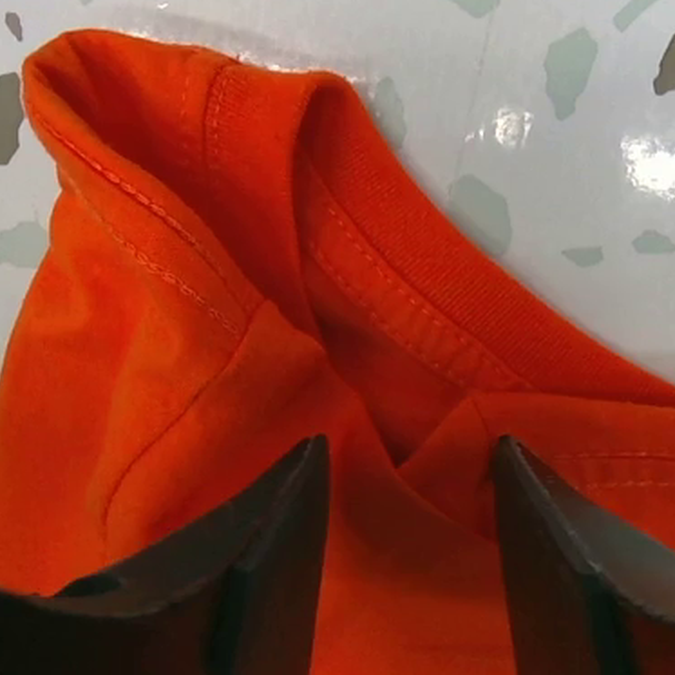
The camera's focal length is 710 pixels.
Estimate how far from the lens the orange cloth at pixel (250, 288) is. Use a full sentence.
Answer:
The depth of the orange cloth at pixel (250, 288) is 138 millimetres.
does the gripper need to shift left to line up with the orange cloth at pixel (250, 288)
Reply YES or NO.
Answer:
YES
